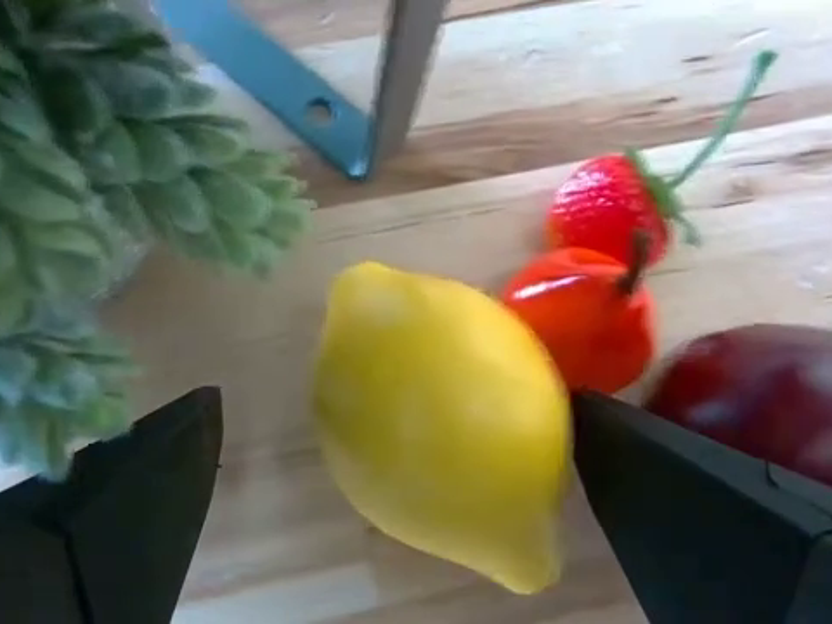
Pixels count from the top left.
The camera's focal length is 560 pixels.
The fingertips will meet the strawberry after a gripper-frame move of 2.0 inches to the right, 1.5 inches up and 1.0 inches forward.
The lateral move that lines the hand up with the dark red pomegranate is 2.5 inches to the right.
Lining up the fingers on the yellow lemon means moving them 0.2 inches to the right and 0.5 inches up.
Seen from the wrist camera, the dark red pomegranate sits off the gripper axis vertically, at 0.5 inches up.
